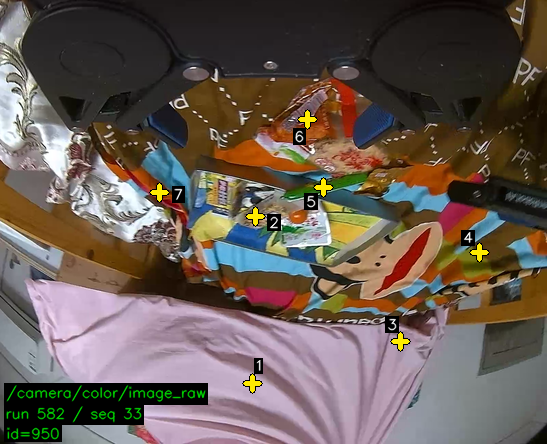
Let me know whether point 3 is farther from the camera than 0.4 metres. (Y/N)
Y
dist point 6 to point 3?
0.945 metres
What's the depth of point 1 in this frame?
0.704 metres
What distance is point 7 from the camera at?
0.378 metres
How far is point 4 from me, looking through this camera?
0.386 metres
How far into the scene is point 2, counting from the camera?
0.442 metres
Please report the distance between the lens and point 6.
0.235 metres
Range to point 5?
0.343 metres
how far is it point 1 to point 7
0.700 metres
